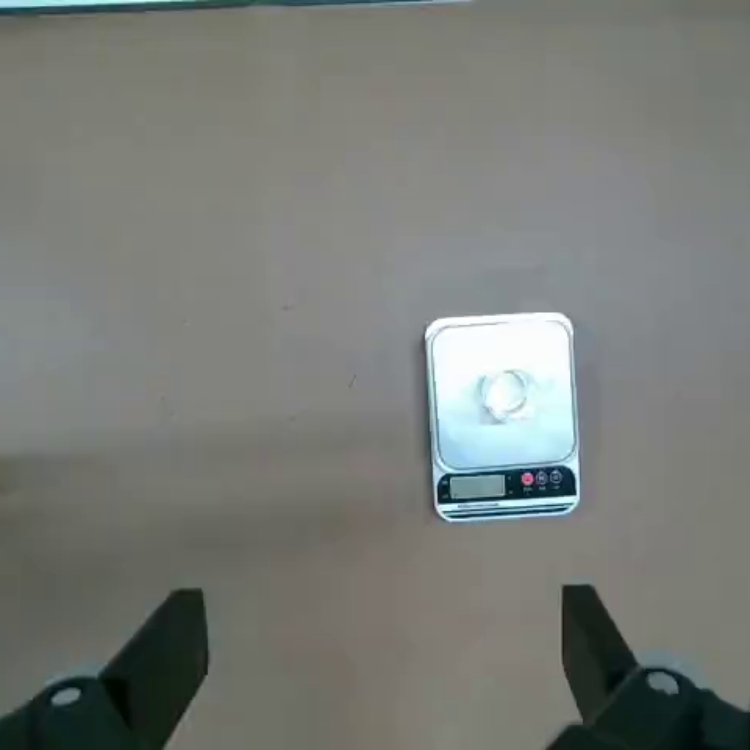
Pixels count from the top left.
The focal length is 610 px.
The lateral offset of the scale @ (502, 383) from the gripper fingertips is 0.085 m right.
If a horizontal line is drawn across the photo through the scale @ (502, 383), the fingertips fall below it.
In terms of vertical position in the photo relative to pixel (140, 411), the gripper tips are further down.
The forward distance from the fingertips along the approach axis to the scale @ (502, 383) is 0.437 m.
